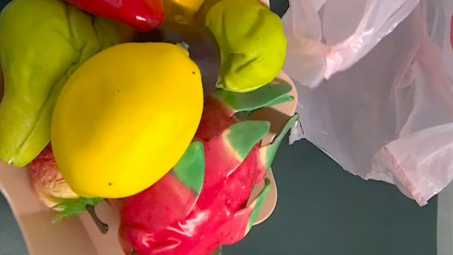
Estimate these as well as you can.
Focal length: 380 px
Query: Planning a pinch grasp on the yellow lemon: how wide is it? Tell me briefly.
Result: From the image, the width of the yellow lemon is estimated at 7.1 centimetres.
Query: Work out how far the yellow lemon is from the camera's viewpoint. Tell me briefly.
Result: The yellow lemon has a depth from the camera of 17.7 centimetres.
